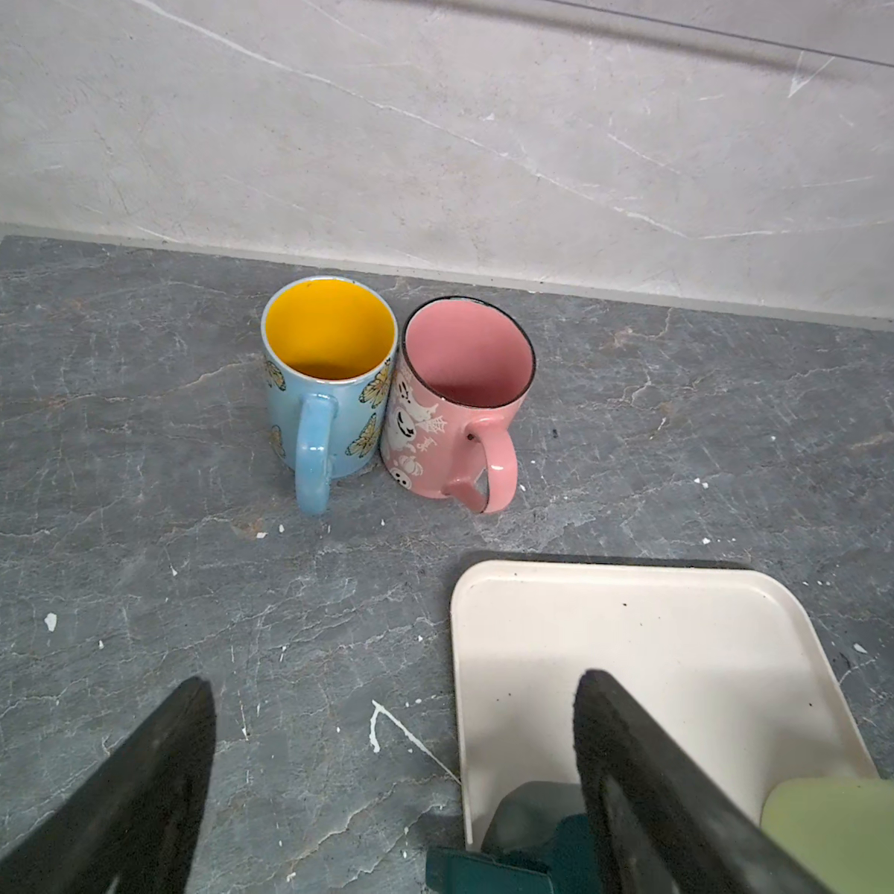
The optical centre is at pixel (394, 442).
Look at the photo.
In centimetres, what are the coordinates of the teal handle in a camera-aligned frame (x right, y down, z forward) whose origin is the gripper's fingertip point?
(-4.4, -6.0, 19.4)
